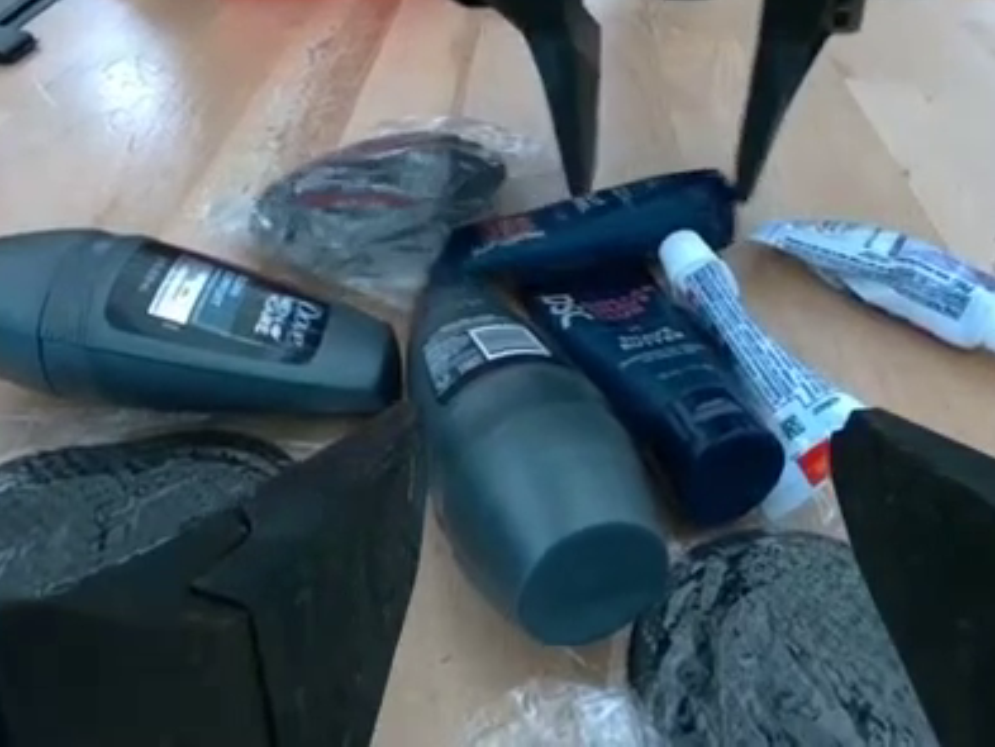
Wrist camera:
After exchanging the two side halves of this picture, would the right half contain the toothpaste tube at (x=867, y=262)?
no
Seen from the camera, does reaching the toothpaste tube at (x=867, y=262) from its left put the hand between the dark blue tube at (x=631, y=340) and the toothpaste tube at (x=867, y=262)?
yes
